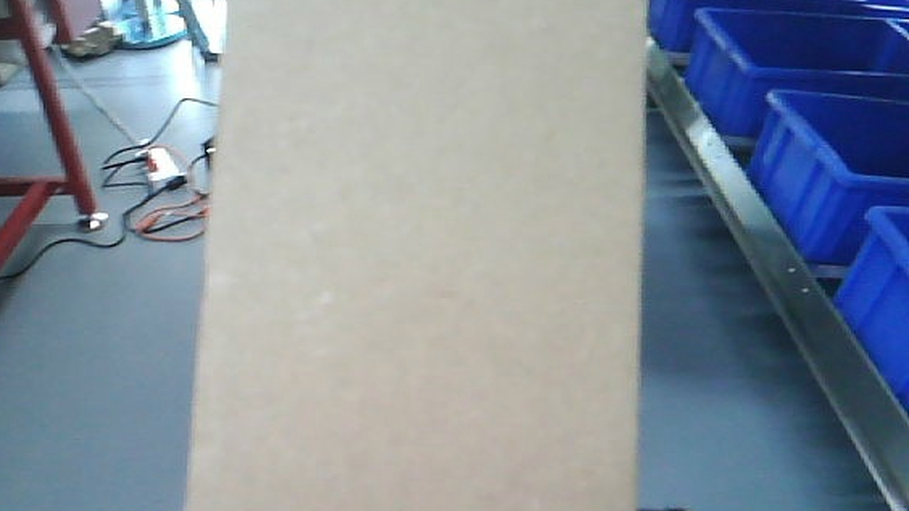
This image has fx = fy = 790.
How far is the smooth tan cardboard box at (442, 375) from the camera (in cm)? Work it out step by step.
Real size ≈ 4.4 cm
Edge pixels: (195, 370), (638, 380)
Apparent size = sqrt((638 - 195)^2 + (380 - 370)^2) = 443 px
Depth = focal length * real size / apparent size = 790 * 4.4 / 443 = 7.8 cm
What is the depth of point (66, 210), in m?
2.284
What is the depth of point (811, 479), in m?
1.427
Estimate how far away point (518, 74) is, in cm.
8.6
